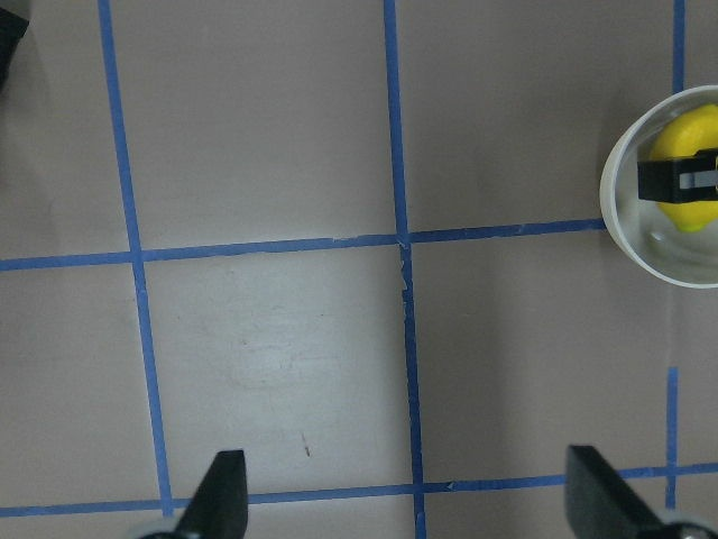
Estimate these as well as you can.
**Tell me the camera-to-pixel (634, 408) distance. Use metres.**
0.499 m.

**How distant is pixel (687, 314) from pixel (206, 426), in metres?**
0.461 m.

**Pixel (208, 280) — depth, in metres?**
0.476 m.

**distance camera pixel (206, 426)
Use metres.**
0.503 m.

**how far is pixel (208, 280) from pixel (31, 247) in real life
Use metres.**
0.160 m.

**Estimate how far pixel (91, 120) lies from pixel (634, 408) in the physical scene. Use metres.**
0.558 m.

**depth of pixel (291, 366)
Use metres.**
0.492 m.

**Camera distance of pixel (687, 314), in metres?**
0.481 m.

